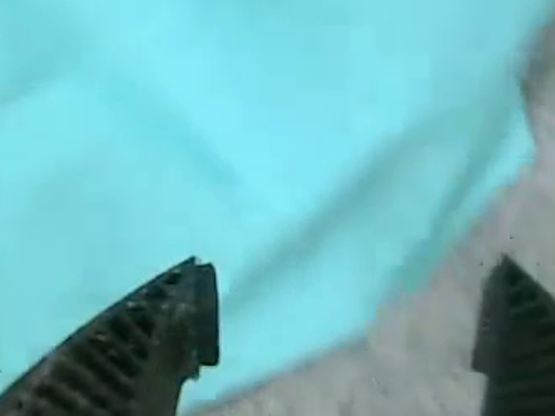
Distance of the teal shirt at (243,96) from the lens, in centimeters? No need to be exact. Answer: Approximately 20 centimeters.
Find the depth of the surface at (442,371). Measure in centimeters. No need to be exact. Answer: It's 21 centimeters away.
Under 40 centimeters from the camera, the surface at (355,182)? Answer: Yes
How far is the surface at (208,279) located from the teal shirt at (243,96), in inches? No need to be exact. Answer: Just about 3 inches.
